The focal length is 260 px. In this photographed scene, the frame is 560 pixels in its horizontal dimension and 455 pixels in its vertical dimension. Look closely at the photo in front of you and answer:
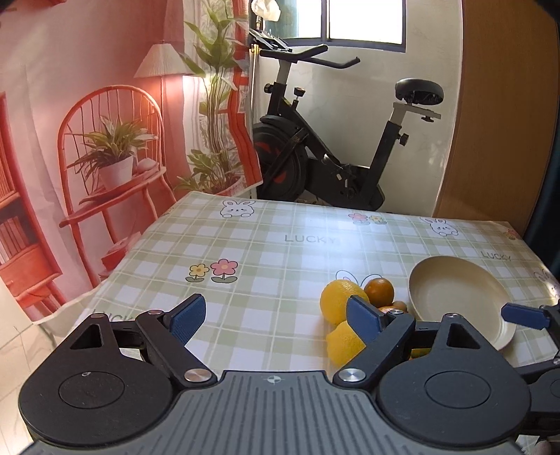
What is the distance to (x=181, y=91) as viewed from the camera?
2.672 feet

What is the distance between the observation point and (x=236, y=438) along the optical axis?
0.039 m

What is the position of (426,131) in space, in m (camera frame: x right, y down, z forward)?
(0.794, -0.547, 1.123)

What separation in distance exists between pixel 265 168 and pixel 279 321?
44.95 inches

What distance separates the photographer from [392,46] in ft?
3.254

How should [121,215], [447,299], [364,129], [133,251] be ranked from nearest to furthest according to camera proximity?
1. [447,299]
2. [133,251]
3. [121,215]
4. [364,129]

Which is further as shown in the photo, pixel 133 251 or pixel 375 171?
pixel 375 171

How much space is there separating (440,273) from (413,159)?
3.676 feet

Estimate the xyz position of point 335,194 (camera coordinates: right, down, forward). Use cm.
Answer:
(29.2, -20.2, 122.4)

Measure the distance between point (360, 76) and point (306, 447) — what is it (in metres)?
1.443

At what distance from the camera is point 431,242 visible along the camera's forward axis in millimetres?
450

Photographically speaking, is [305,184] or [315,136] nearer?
[315,136]

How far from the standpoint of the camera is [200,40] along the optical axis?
0.764 meters

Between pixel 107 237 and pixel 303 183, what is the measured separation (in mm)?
921

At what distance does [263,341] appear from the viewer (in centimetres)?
28.5

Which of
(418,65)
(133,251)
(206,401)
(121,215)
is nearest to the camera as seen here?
(206,401)

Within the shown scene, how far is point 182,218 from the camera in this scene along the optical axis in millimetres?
513

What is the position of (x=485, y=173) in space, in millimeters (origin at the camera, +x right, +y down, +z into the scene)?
(577, -172, 526)

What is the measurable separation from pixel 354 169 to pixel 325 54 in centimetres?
67.6

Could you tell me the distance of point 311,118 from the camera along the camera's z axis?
1.386 m

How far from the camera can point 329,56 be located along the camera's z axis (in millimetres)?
1124

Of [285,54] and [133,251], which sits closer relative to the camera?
[133,251]

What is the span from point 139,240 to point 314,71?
129.6cm
